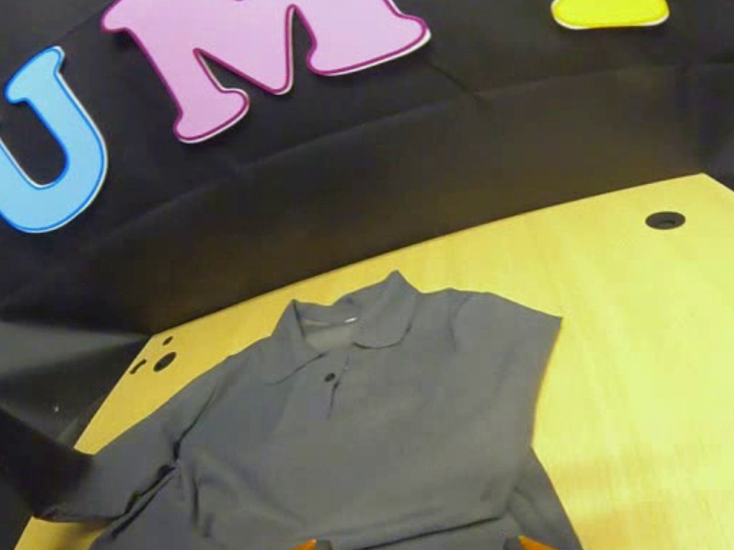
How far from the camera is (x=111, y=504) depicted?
436mm

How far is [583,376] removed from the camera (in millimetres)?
342

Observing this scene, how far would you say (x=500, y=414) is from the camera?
0.312m

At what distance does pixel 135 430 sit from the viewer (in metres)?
0.548

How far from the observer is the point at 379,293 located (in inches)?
23.47

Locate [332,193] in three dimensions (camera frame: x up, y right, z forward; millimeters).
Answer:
(134, -50, 652)

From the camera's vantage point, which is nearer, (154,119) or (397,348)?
(397,348)

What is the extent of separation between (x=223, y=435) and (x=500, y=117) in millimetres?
565

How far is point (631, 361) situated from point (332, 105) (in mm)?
472

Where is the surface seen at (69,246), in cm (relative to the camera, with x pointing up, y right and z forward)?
(8.1, -51.8, 68.7)

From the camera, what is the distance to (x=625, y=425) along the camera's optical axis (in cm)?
27.8

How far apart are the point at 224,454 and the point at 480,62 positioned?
23.49 inches

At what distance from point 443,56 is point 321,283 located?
436mm

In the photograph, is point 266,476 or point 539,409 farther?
point 266,476

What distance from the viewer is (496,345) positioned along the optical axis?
0.403 metres

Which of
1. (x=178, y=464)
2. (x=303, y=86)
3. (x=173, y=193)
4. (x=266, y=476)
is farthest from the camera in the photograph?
(x=173, y=193)

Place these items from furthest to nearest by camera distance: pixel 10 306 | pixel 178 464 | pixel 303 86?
pixel 10 306
pixel 303 86
pixel 178 464

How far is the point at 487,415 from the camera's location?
1.026ft

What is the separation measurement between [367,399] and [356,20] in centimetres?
48.7

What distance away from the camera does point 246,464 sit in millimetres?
404

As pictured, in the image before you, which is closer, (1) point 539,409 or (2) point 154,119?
(1) point 539,409

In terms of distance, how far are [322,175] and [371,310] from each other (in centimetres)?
22.9

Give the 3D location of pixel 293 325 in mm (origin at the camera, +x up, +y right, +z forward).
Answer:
(-75, -100, 616)
